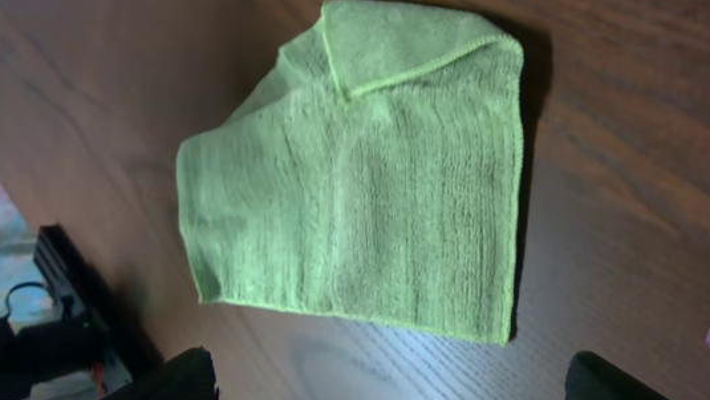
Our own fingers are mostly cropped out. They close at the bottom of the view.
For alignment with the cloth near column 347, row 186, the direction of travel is left.
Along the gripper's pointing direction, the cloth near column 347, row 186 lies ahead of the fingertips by 21.6cm.
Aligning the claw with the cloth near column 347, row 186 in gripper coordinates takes 2.9cm to the left and 3.1cm down.
